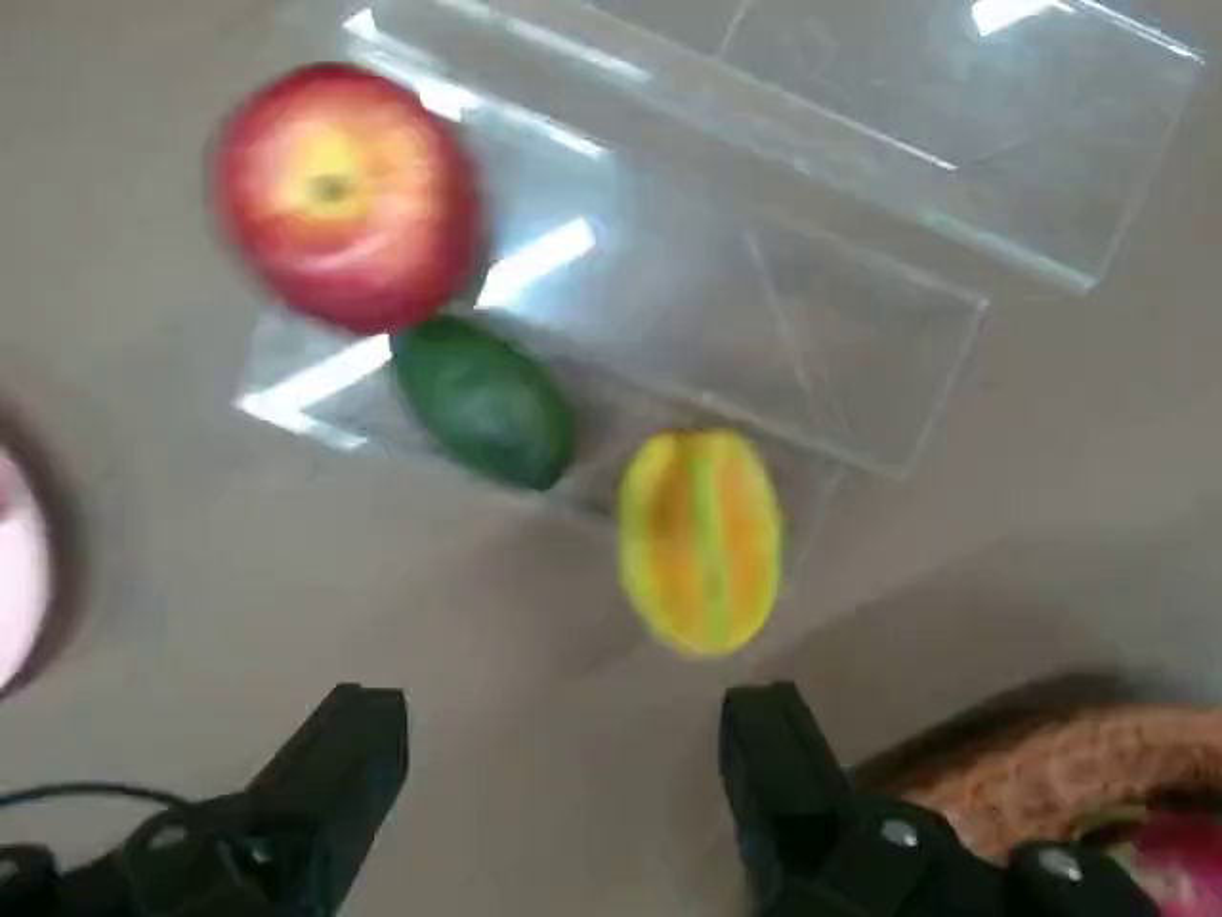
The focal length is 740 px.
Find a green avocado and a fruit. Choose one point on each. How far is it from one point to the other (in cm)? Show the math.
Green avocado: at (489, 405), depth ≈ 29.5 cm
Fruit: at (346, 182), depth ≈ 20.5 cm
Difference across the image ≈ 6.1 cm
Depth difference = 29.5 - 20.5 = 9.0 cm
Straight-line distance = √(difference across the image² + depth difference²) = √(6.1² + 9.0²) = 10.9 cm
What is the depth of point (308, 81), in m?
0.204
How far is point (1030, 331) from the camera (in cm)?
39.3
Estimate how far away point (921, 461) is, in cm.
40.3
